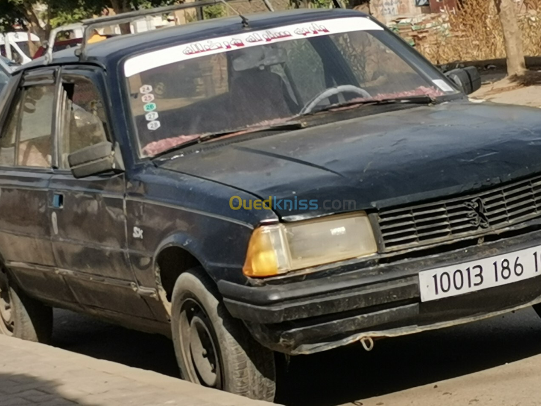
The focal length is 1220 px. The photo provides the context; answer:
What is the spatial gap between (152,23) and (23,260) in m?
32.6

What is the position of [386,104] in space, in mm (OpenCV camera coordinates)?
(570, -487, 5983)

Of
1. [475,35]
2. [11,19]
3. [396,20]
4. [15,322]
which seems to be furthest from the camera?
[11,19]

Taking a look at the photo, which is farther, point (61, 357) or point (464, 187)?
point (61, 357)

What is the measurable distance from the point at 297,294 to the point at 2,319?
11.6ft

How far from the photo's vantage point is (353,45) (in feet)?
20.8

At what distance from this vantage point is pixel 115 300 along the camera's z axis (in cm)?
587

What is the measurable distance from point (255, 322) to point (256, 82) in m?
1.64

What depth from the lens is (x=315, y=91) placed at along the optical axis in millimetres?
5931

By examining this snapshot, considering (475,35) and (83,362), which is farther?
(475,35)

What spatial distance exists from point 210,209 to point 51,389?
1.25 m

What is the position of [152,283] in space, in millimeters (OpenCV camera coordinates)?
(-522, 354, 5378)

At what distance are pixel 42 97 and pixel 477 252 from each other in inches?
118

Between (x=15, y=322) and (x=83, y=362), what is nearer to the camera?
(x=83, y=362)

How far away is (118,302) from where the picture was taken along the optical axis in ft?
19.2

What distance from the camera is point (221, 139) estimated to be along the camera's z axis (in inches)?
222

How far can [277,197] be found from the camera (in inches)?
183

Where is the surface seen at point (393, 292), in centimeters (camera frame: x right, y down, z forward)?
(46, 34, 460)

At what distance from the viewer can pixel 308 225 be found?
4.62 meters

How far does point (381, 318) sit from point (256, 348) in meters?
0.55

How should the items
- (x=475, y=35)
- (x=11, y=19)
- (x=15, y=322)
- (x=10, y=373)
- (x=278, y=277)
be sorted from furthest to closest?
(x=11, y=19)
(x=475, y=35)
(x=15, y=322)
(x=10, y=373)
(x=278, y=277)

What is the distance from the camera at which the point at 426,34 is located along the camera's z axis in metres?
25.8

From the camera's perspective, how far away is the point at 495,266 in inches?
187
